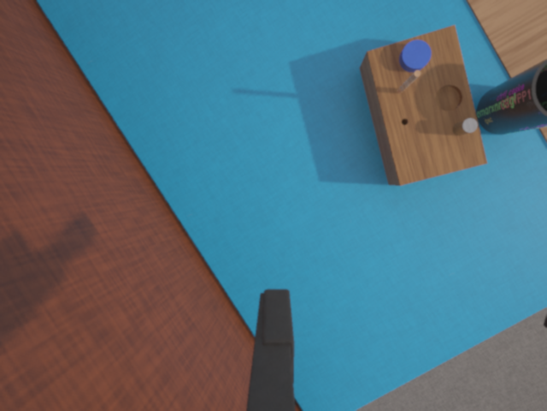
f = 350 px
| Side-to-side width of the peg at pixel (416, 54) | 24 millimetres |
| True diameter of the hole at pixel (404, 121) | 6 millimetres |
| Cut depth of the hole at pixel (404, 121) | 12 millimetres |
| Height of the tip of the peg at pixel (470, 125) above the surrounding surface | 21 millimetres |
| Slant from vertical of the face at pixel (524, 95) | 1 degree |
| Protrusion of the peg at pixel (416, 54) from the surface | 11 millimetres |
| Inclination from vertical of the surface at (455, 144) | 90 degrees |
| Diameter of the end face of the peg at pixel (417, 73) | 5 millimetres |
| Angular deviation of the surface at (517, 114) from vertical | 1 degree |
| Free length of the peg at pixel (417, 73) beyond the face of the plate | 52 millimetres |
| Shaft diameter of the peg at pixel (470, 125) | 12 millimetres |
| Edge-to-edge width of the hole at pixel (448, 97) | 23 millimetres |
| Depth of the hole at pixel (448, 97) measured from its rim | 5 millimetres |
